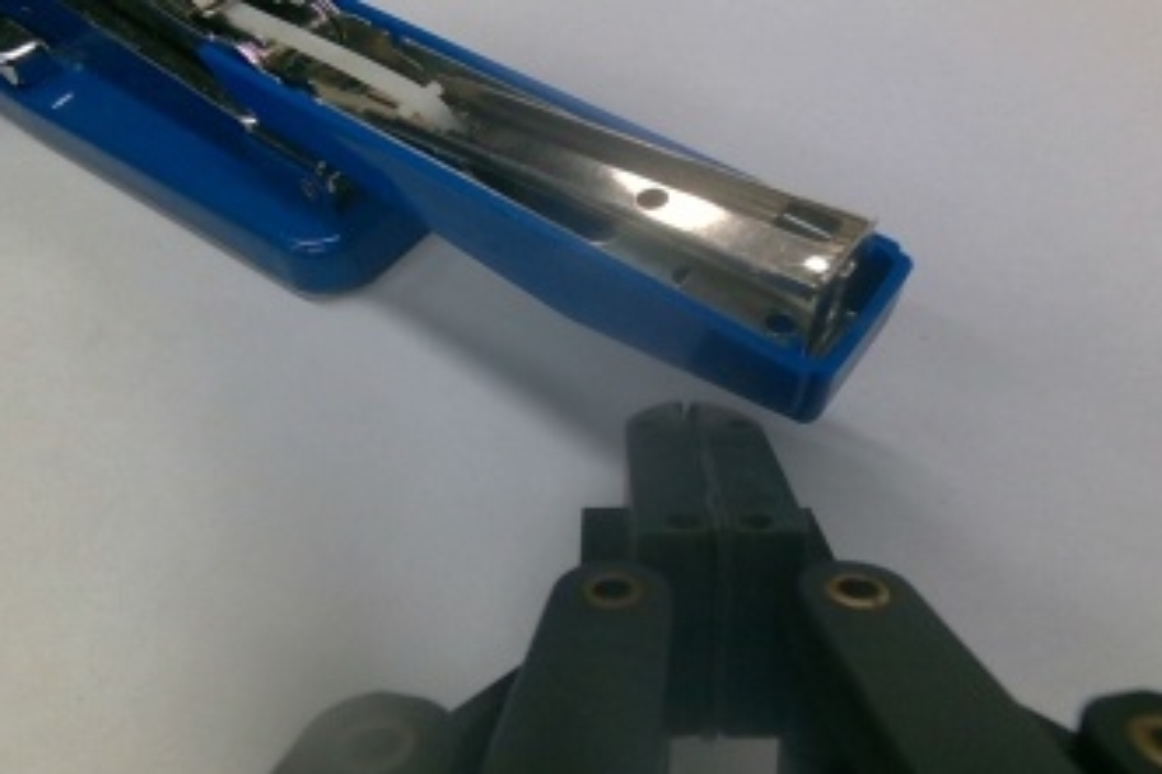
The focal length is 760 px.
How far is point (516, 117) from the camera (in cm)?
10.9
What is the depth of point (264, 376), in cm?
12.7
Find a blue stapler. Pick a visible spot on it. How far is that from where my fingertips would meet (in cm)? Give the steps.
Where the fingertips would meet: pixel (678, 463), depth ≈ 11.2 cm
Blue stapler: pixel (316, 131), depth ≈ 11.9 cm
Forward = object depth − fingertip depth = 11.9 − 11.2 = 0.7 cm
Right of the fingertips ≈ -5.6 cm
Down from the fingertips ≈ -5.2 cm
Total distance = √(forward² + right² + down²) = √(0.7² + (-5.6)² + (-5.2)²) = 7.7 cm
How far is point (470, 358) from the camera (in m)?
0.129
